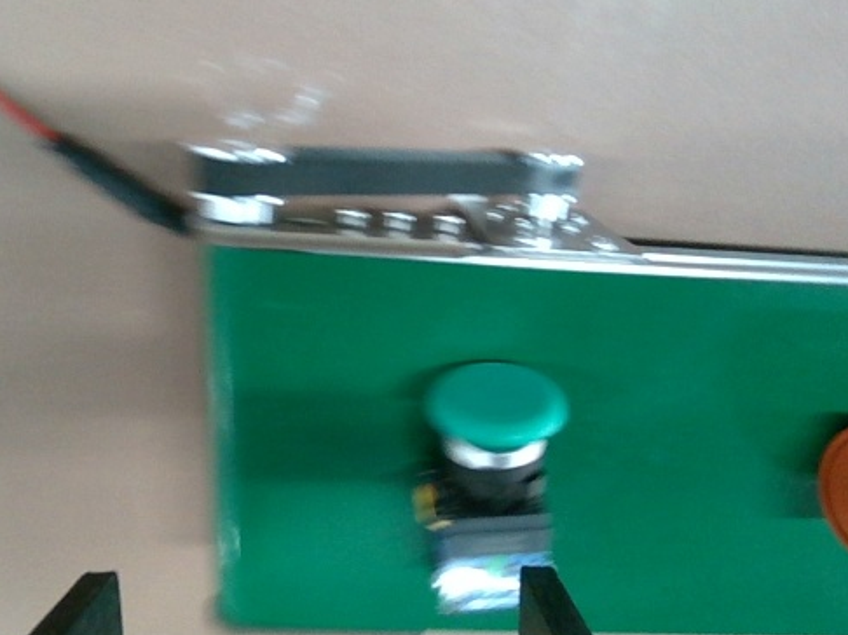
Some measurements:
Operator: Gripper needs to face the green-capped button seen at 491,470. What's the shift across and up/down? Measure in mm. Roughly is fine.
Robot: right by 49 millimeters, up by 14 millimeters
Operator: How much more forward travel do the fingers need to be level with the green-capped button seen at 491,470? Measure in mm. Roughly is fine.
Robot: approximately 49 millimeters
